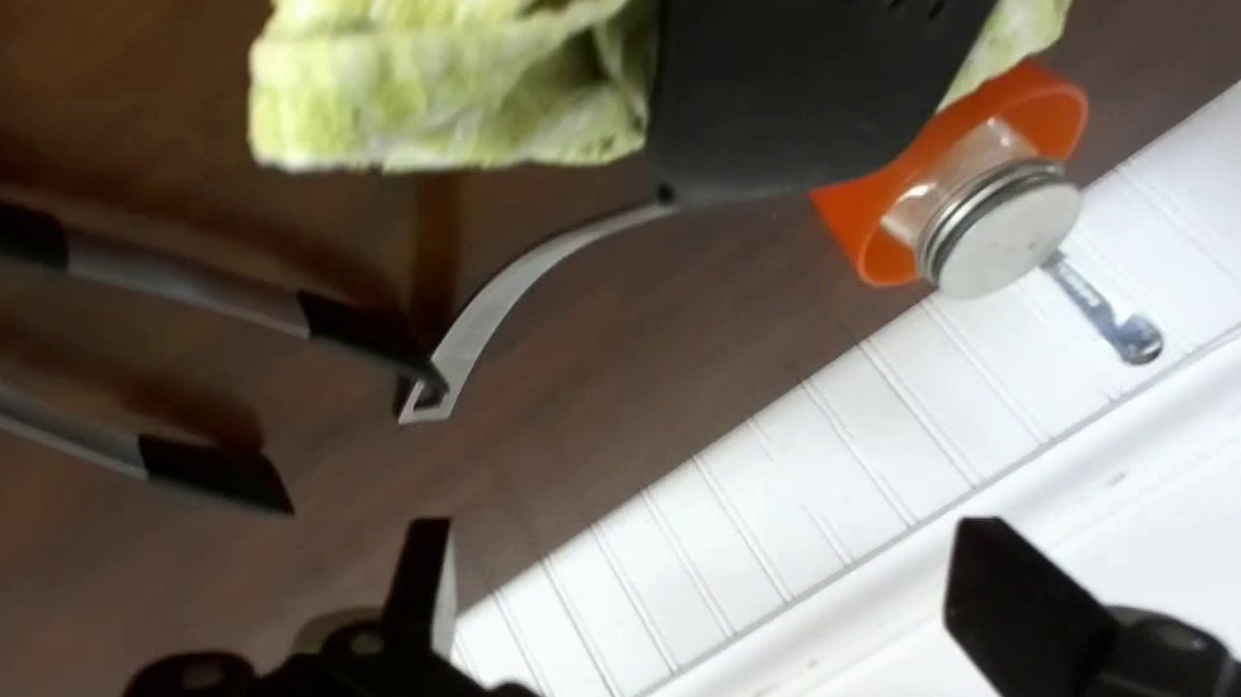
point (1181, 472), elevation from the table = 16.1 cm
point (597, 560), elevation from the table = 2.0 cm
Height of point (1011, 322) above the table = 4.2 cm
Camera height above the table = 19.8 cm
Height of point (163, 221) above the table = 0.0 cm
